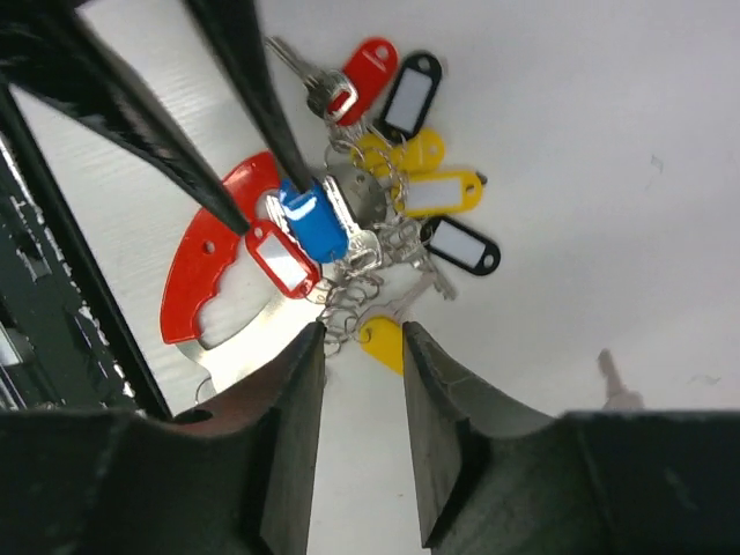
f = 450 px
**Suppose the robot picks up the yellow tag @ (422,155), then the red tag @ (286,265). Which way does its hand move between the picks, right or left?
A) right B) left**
B

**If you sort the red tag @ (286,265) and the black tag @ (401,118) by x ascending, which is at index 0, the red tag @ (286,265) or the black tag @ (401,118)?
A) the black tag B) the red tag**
B

